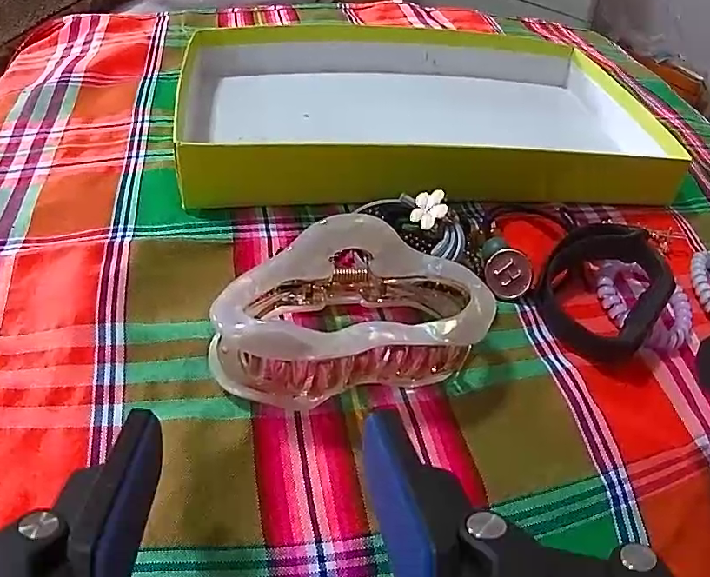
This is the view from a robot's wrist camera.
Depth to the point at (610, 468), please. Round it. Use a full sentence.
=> The point at (610, 468) has a depth from the camera of 0.16 m.
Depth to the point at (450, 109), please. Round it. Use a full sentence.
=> The point at (450, 109) has a depth from the camera of 0.31 m.
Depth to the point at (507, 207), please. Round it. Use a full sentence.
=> The point at (507, 207) has a depth from the camera of 0.25 m.
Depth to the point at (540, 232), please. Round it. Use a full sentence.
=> The point at (540, 232) has a depth from the camera of 0.24 m.
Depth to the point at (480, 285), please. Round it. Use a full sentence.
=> The point at (480, 285) has a depth from the camera of 0.18 m.
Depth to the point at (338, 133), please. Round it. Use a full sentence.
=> The point at (338, 133) has a depth from the camera of 0.28 m.
